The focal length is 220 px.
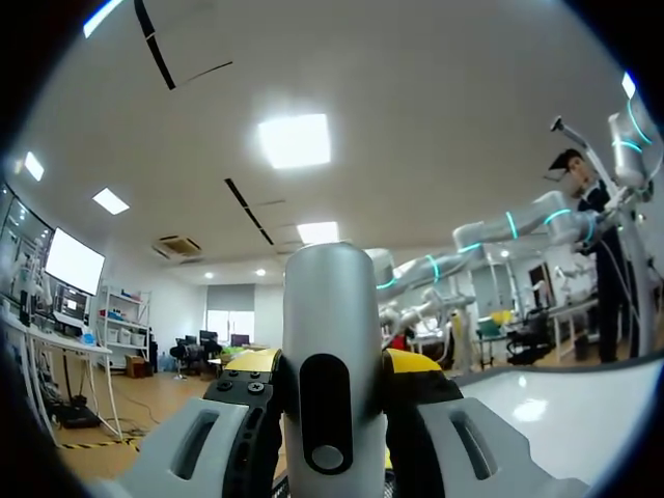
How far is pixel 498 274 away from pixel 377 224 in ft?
12.124

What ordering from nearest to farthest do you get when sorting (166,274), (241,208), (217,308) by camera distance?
1. (241,208)
2. (166,274)
3. (217,308)

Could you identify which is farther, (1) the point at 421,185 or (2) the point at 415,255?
(2) the point at 415,255

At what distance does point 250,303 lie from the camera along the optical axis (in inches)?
200.30

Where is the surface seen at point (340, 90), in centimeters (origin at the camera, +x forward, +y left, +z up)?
(139.6, -2.9, 133.3)

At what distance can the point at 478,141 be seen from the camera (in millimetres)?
1802

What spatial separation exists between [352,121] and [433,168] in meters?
1.156

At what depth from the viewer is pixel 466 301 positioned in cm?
182.1

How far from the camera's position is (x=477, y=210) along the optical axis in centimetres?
305.2

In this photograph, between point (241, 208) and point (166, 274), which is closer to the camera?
point (241, 208)

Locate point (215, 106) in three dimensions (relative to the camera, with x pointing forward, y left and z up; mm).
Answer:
(1320, 1032, 1274)

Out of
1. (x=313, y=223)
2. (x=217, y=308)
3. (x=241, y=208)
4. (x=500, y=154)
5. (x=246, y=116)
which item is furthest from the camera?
(x=217, y=308)

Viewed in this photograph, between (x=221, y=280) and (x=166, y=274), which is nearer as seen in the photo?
(x=166, y=274)

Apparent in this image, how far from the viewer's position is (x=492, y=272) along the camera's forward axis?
4.526 m

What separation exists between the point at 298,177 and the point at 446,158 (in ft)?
5.621

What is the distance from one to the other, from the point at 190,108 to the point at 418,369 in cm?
219.7

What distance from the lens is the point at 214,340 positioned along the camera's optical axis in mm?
4614

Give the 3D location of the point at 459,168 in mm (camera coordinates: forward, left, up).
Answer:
(2229, -1485, 1076)

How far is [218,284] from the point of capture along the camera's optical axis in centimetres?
516.3

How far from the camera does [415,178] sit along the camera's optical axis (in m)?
2.441

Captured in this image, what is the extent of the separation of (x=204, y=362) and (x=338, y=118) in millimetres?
5256

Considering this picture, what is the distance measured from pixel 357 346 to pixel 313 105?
6.378 ft

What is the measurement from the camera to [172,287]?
13.883 ft
